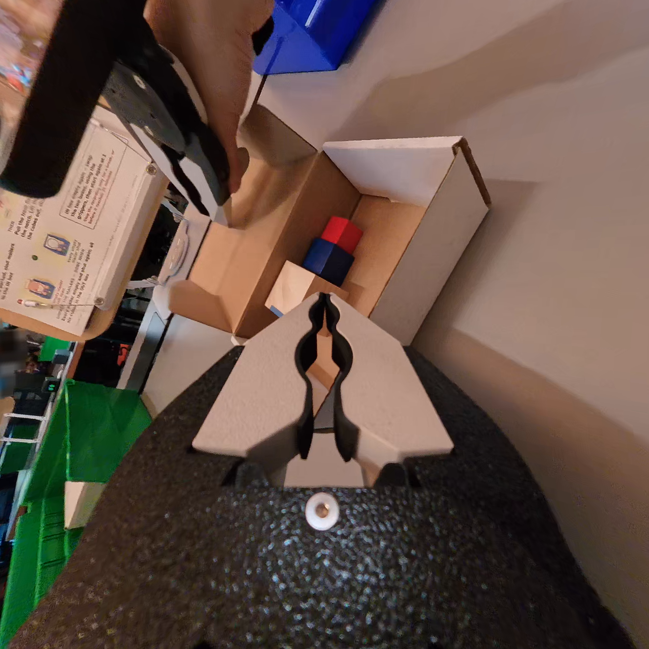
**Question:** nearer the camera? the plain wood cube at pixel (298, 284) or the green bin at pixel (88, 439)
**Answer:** The plain wood cube

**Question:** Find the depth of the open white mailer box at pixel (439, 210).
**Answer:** 129 millimeters

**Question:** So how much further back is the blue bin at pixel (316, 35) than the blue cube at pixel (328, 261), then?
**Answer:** 67 millimeters

